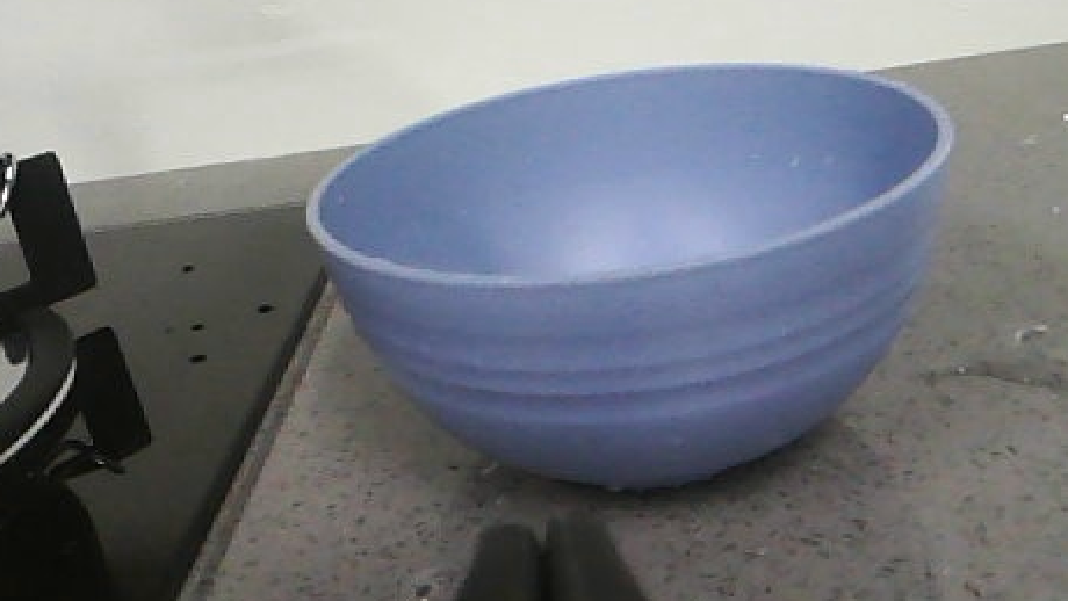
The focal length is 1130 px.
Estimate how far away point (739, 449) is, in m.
0.24
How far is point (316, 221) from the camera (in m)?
0.25
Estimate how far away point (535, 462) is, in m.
0.25
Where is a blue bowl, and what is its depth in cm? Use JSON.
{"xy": [625, 277], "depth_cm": 20.8}
